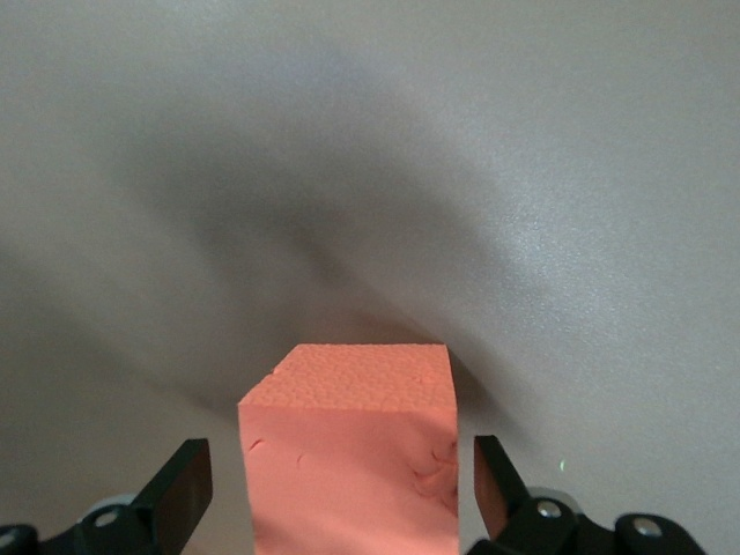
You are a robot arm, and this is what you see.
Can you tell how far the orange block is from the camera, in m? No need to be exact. Estimated at 0.11 m.
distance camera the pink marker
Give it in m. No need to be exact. This photo doesn't show any pink marker.
